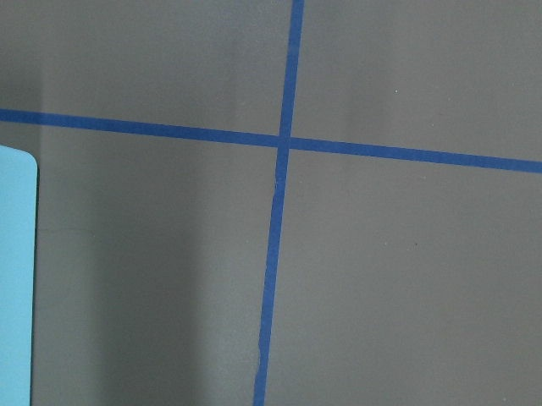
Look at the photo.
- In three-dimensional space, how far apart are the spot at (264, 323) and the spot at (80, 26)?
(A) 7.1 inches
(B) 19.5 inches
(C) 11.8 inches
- C
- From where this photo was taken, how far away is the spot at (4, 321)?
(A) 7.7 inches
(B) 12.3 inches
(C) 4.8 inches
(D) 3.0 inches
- B
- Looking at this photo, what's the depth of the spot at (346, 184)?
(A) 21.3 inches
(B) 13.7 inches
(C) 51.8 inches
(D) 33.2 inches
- B
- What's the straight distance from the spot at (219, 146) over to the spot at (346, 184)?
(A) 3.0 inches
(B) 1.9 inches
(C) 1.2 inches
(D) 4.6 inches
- D
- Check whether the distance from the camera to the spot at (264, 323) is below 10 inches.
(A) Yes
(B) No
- B
